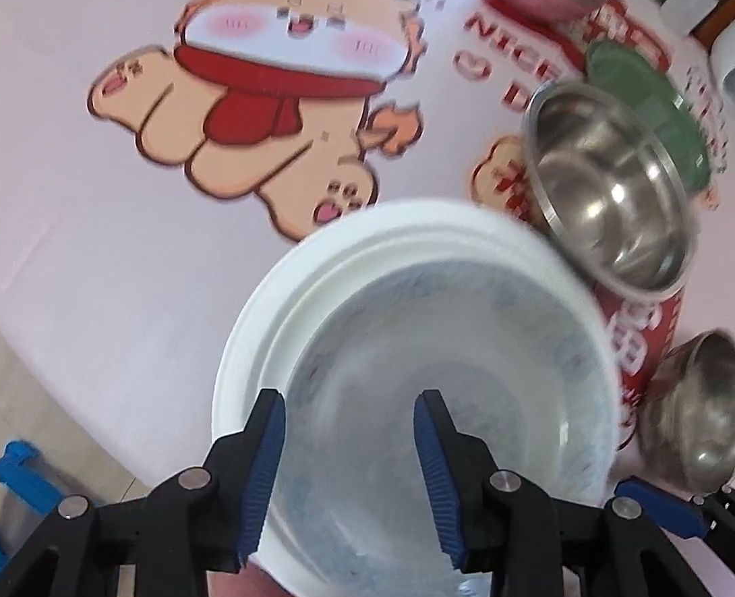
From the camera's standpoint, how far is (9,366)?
2.352ft

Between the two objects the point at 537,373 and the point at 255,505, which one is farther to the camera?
the point at 537,373

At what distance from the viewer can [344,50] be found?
0.825ft

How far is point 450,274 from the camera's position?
0.210m

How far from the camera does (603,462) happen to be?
19.3cm

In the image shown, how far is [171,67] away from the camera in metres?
0.223

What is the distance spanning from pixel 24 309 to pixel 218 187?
0.135 metres

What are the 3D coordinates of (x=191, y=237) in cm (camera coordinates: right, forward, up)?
(-9.3, 20.3, 3.2)

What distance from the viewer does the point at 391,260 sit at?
206mm

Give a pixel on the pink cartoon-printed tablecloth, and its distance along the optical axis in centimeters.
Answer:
(44, 218), 18.6 centimeters

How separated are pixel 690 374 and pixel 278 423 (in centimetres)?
24.3

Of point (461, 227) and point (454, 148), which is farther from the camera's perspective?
point (454, 148)

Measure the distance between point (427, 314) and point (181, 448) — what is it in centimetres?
14.2

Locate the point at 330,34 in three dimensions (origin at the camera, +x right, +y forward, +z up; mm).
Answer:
(-24, 253, 188)

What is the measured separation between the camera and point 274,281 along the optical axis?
18.8cm

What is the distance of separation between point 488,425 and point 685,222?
0.663 feet

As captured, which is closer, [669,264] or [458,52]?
[669,264]

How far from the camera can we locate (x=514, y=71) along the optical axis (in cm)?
28.2
